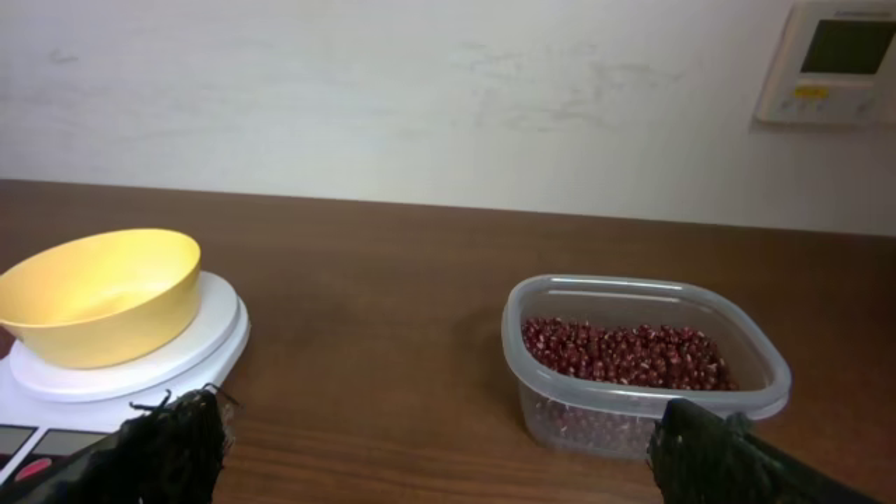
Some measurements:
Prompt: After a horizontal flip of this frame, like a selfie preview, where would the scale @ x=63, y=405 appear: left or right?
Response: right

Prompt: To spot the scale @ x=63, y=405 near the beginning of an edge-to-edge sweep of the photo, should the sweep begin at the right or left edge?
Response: left

